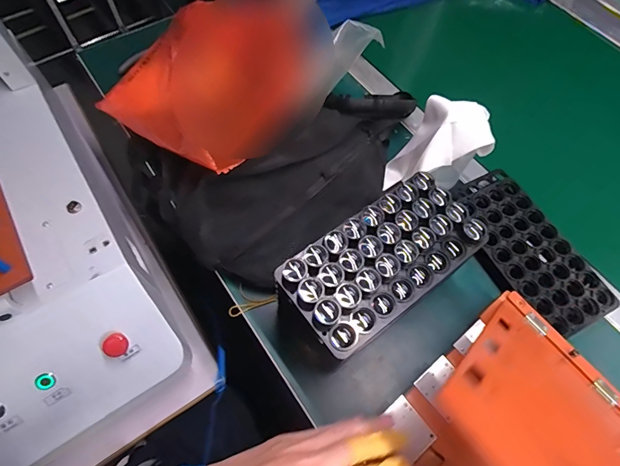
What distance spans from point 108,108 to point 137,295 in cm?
27.8

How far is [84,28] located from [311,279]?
166.1 cm

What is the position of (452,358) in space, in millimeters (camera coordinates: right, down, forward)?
(146, 128, 392)

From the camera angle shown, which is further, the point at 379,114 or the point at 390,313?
the point at 379,114

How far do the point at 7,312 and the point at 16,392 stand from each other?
104mm

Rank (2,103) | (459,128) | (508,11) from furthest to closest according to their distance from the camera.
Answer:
(508,11), (2,103), (459,128)

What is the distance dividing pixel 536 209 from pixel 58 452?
2.283 feet

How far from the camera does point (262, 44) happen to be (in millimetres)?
556

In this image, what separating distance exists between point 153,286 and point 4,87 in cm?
40.1

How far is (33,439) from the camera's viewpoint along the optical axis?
0.474 metres

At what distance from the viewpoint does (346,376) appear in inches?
16.61

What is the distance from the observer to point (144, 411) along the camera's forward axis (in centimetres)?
56.0

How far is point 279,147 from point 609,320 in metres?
0.446

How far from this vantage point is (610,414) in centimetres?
36.2

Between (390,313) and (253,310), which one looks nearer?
(390,313)

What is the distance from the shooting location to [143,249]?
2.173 ft

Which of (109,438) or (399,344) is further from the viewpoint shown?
(109,438)

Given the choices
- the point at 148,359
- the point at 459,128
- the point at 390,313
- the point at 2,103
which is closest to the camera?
the point at 390,313

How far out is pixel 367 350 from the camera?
1.410 ft

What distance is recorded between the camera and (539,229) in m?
0.477

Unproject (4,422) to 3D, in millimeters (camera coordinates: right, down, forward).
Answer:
(-366, 227, 458)

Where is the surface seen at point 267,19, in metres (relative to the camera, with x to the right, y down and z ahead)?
(-0.060, -0.301, 0.540)

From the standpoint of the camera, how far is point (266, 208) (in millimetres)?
479
